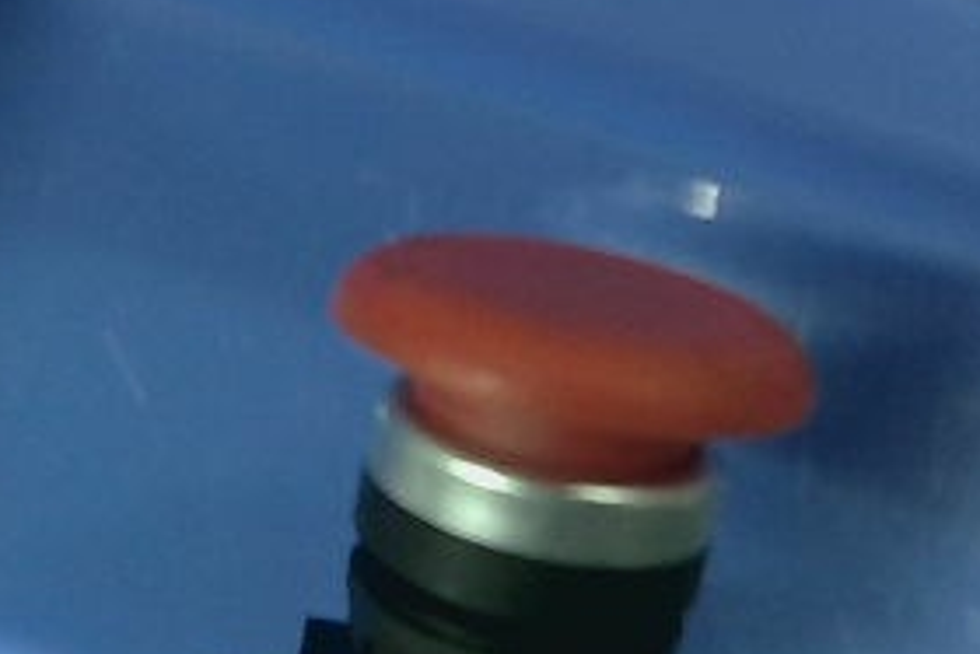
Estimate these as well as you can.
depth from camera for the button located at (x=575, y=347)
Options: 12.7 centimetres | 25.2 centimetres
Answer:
12.7 centimetres
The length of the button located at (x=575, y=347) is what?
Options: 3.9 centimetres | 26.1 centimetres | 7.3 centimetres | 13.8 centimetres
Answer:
3.9 centimetres
